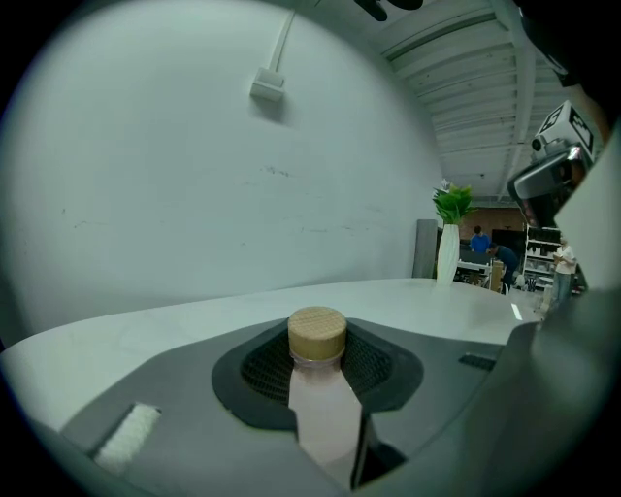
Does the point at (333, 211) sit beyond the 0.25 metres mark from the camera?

yes

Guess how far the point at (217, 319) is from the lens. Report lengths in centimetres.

18.6 centimetres

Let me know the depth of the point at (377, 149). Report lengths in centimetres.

55.2 centimetres

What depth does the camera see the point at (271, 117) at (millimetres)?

306 millimetres

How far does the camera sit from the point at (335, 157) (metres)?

0.432 metres

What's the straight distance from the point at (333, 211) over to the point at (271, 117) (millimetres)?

324 millimetres

